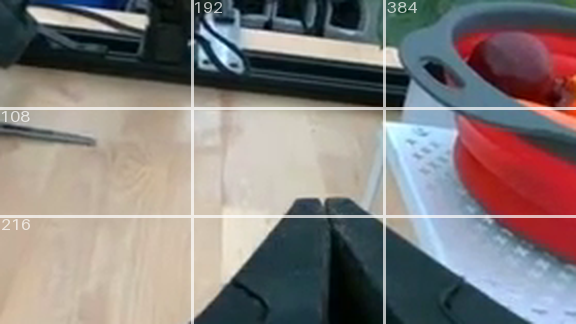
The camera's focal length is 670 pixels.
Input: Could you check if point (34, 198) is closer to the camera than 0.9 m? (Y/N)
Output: Y
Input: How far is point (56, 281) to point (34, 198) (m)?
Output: It's about 0.092 m.
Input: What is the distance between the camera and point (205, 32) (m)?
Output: Roughly 0.733 m.
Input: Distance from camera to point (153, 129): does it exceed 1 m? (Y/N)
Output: N
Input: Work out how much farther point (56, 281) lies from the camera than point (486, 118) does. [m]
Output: 0.171 m farther.
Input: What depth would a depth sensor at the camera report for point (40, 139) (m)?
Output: Roughly 0.575 m.
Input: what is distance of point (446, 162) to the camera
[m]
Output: It's about 0.397 m away.
